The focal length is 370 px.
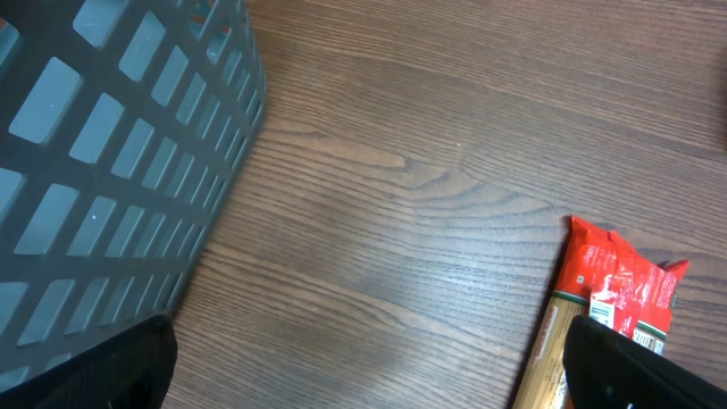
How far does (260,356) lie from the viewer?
299 millimetres

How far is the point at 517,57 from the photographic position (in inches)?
13.62

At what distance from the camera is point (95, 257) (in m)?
0.161

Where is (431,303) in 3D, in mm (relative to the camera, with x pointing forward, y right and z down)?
(304, 54, 80)

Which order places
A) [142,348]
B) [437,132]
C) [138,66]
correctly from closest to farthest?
[142,348]
[138,66]
[437,132]

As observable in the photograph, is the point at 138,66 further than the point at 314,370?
No

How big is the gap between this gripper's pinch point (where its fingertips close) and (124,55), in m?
0.129

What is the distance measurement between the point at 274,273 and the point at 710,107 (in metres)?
0.418

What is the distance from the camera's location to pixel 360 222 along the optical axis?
31.8 cm

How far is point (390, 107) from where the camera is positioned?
33.8cm

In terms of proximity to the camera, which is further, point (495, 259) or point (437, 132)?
point (437, 132)

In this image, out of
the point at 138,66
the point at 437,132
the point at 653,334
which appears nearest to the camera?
the point at 138,66

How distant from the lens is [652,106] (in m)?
0.334

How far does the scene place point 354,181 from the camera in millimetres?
325

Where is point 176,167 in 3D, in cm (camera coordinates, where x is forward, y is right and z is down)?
(19.9, -10.2, -2.1)

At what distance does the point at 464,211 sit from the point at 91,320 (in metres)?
0.264

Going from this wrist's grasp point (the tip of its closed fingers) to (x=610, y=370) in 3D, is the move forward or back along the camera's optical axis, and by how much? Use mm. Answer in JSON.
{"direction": "back", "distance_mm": 24}

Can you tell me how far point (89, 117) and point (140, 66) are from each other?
0.029 m

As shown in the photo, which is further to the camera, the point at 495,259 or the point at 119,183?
the point at 495,259

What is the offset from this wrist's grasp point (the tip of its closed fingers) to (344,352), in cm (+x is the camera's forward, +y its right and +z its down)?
(20.3, -1.6, 8.5)

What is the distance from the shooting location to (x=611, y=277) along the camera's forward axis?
270 mm

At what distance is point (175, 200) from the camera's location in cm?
21.4

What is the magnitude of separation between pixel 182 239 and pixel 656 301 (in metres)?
0.336

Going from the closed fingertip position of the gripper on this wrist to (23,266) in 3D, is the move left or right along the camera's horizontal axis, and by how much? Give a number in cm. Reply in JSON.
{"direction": "left", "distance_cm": 11.6}

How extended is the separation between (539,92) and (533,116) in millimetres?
25

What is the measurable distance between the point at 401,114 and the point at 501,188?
11.1cm

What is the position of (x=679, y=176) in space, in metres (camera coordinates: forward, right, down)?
(0.321, 0.277, -0.026)
